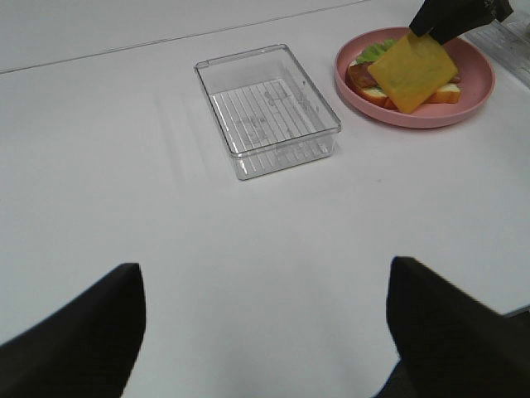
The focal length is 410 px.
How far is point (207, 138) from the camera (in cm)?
52.6
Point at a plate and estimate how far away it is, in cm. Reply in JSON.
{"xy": [477, 75], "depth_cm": 56.4}
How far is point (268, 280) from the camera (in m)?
0.390
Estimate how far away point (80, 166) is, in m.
0.499
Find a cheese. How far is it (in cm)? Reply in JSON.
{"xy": [416, 65], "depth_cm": 52.8}
